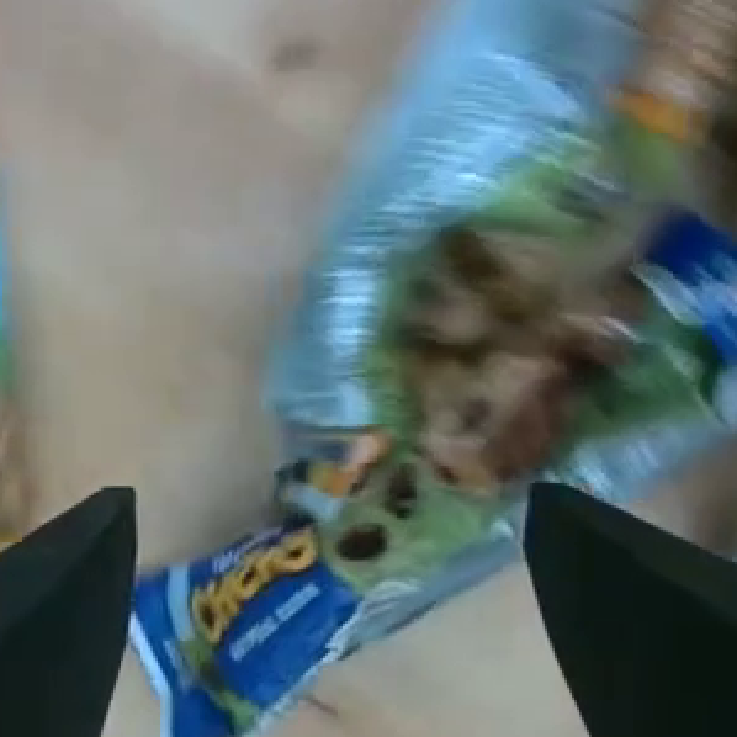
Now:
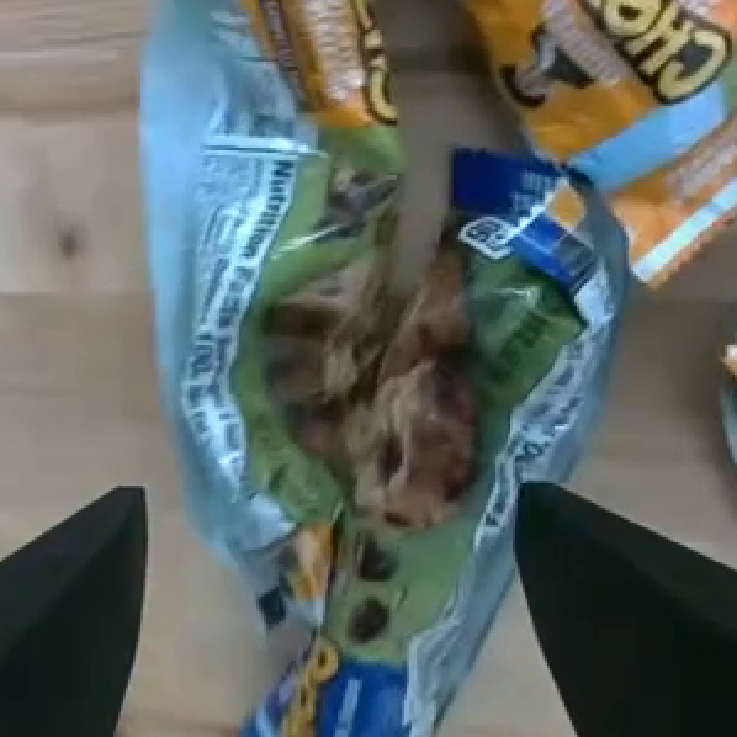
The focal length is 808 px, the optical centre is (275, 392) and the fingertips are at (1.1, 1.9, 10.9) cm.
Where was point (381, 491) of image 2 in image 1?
[446, 442]
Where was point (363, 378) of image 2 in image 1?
[482, 340]
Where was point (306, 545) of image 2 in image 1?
[362, 448]
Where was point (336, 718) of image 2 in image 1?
[273, 609]
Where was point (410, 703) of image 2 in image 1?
[341, 633]
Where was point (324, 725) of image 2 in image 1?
[255, 609]
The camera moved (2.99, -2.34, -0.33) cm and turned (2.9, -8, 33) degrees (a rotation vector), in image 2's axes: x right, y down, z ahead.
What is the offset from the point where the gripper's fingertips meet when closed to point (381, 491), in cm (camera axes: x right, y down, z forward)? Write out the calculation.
Match in image 1: (446, 442)
Lens distortion: small
Without the rotation = (446, 442) rotated by (-2.9, 8, -33) degrees = (574, 346)
Parallax in x = 574 − 381 = 193 px
Pixels from centre = 574 − 275 = 299 px
Depth = (focal length × move right − pixels from centre × move ahead) ÷ parallax = (808 × 2.99 − 299 × (-0.33)) ÷ 193 = (2415.92 − (-98.67)) ÷ 193 = 2514.59 ÷ 193 = 13.0 cm
Right of the camera = (x − centre x) × depth ÷ focal length = (381 − 275) × 13.0 ÷ 808 = 1.7 cm
Down from the camera = (y − centre y) × depth ÷ focal length = (491 − 392) × 13.0 ÷ 808 = 1.6 cm
From the fingertips = (right, down, depth) − fingertips = (1.7, 1.6, 13.0) − (1.1, 1.9, 10.9) = (0.6, -0.3, 2.1) cm
Would the fingertips close on that exact spot? no
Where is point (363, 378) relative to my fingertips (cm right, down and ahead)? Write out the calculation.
Match in image 1: (482, 340)
Lens distortion: small
Without the rotation = (482, 340) rotated by (-2.9, 8, -33) degrees = (546, 237)
Parallax in x = 546 − 363 = 183 px
Pixels from centre = 546 − 275 = 271 px
Depth = (focal length × move right − pixels from centre × move ahead) ÷ parallax = (808 × 2.99 − 271 × (-0.33)) ÷ 183 = (2415.92 − (-89.43)) ÷ 183 = 2505.35 ÷ 183 = 13.7 cm
Right of the camera = (x − centre x) × depth ÷ focal length = (363 − 275) × 13.7 ÷ 808 = 1.5 cm
Down from the camera = (y − centre y) × depth ÷ focal length = (378 − 392) × 13.7 ÷ 808 = -0.2 cm
From the fingertips = (right, down, depth) − fingertips = (1.5, -0.2, 13.7) − (1.1, 1.9, 10.9) = (0.4, -2.1, 2.8) cm
Would the fingertips close on that exact spot? no
